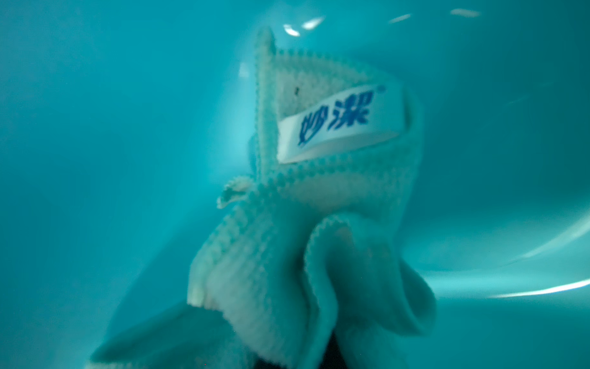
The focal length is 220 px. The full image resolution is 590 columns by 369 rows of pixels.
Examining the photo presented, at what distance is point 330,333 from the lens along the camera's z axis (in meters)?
0.072

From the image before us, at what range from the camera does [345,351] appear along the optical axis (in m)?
0.071

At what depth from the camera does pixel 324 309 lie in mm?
71

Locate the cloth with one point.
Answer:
[305, 240]

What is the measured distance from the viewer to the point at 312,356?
6.3cm

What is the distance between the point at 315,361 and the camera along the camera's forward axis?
6.1cm

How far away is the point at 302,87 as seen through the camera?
6.1 cm

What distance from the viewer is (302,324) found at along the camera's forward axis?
0.077 m

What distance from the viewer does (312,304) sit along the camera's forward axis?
0.075 m

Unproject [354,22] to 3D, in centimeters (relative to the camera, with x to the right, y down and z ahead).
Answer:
(1.7, -4.2, 5.9)
